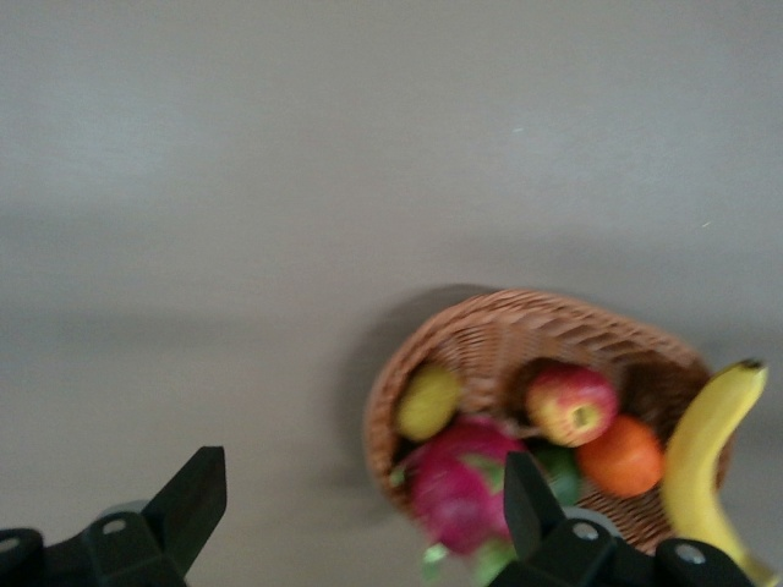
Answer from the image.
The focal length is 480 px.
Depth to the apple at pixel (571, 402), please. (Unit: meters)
About 0.399 m from the camera.

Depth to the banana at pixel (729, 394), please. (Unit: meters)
About 0.387 m from the camera.

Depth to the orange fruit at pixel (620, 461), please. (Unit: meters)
About 0.407 m from the camera.

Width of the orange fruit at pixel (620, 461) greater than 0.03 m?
yes

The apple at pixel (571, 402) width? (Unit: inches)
Just about 2.9 in.

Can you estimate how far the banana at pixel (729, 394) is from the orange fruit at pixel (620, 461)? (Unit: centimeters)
roughly 10.4 cm

